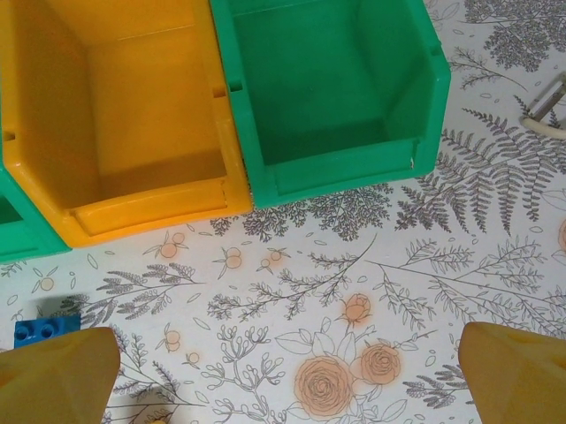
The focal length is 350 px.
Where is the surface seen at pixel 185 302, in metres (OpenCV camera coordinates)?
(-0.070, 0.064, 0.241)

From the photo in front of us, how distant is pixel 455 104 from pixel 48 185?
0.287m

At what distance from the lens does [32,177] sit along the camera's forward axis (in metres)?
0.184

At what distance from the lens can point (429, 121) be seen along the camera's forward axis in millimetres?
203

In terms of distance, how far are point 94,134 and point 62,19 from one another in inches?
3.26

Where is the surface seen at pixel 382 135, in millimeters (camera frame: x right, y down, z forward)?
(73, -58, 261)

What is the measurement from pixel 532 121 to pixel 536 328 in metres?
0.151

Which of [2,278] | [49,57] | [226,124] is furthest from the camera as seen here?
[2,278]

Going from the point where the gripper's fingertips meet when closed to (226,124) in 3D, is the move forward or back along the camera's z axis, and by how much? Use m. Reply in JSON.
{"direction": "forward", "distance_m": 0.091}

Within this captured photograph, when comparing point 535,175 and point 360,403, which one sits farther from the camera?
point 535,175

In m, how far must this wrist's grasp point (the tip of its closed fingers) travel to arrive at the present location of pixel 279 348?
0.153

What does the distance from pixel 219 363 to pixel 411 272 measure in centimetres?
14.7

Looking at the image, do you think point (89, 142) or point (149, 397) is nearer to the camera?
point (149, 397)

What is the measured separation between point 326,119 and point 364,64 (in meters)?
0.056

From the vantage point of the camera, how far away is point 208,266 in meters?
0.246

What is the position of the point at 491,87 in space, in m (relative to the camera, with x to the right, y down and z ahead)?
(0.163, -0.099, 0.271)

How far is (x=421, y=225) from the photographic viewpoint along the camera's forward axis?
25.1 cm

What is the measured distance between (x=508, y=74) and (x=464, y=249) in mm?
148

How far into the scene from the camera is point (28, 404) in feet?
0.207

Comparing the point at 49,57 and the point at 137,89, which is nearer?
the point at 49,57

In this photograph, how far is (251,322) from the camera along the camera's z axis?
239mm

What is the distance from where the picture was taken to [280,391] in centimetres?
23.0

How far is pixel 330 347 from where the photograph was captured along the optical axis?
235mm

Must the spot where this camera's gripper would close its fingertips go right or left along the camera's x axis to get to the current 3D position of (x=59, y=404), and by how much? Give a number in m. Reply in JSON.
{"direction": "left", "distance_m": 0.048}

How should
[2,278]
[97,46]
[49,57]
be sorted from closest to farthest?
[49,57] → [2,278] → [97,46]

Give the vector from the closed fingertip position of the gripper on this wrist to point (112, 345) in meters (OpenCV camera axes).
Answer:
(-0.047, 0.000, -0.002)

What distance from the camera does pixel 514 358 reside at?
0.241ft
